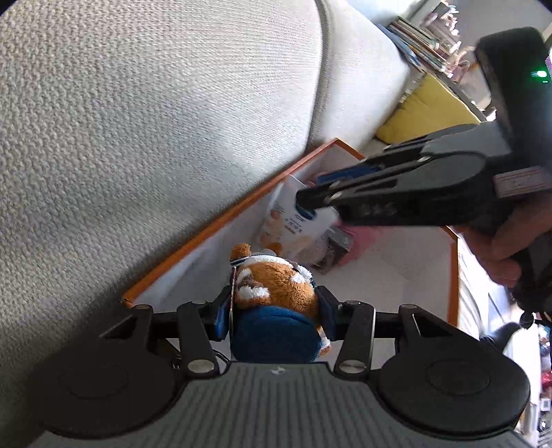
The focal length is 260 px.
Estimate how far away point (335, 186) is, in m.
0.170
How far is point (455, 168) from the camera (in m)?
0.100
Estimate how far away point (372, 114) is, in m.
0.478
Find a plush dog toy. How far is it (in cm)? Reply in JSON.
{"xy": [276, 327], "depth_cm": 9.9}
